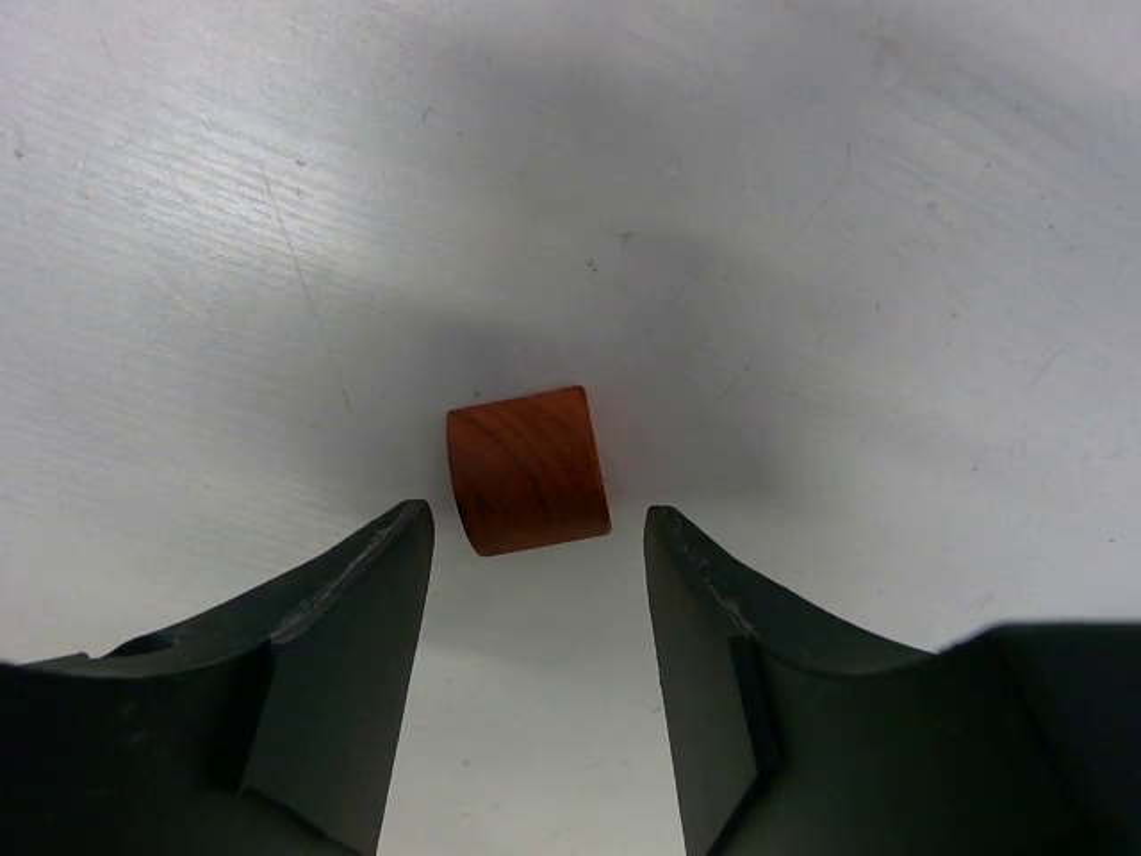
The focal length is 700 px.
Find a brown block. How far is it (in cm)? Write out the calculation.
Position in the image: (525, 468)
Edge pixels: (452, 487), (598, 458)
Size in the image = √((598 - 452)² + (487 - 458)²) = 149 px
True size ≈ 3.1 cm
Depth = focal length · true size / size in the image = 700 · 3.1 / 149 = 14.6 cm
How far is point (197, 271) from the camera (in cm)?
13.0
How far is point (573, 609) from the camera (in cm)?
18.1
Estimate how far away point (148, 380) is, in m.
0.140
